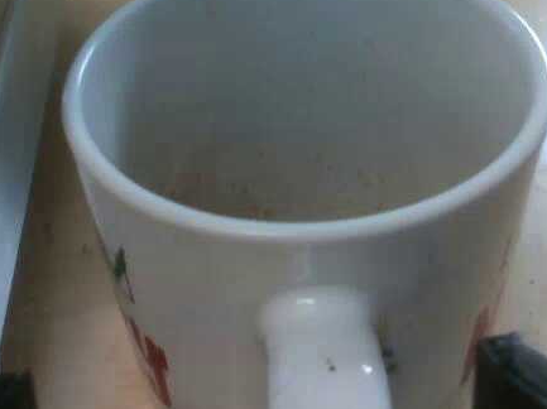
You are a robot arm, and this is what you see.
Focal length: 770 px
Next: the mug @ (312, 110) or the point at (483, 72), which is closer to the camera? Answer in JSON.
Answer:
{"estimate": "point at (483, 72)"}
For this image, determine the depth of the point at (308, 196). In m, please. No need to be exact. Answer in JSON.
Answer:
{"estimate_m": 0.20}
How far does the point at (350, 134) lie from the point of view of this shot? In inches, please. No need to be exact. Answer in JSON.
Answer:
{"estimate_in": 7}
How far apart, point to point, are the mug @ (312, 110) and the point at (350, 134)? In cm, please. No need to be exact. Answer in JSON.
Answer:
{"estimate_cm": 1}
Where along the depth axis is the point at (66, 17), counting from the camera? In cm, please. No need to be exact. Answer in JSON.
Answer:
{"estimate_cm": 34}
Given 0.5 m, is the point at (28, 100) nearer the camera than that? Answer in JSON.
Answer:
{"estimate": true}
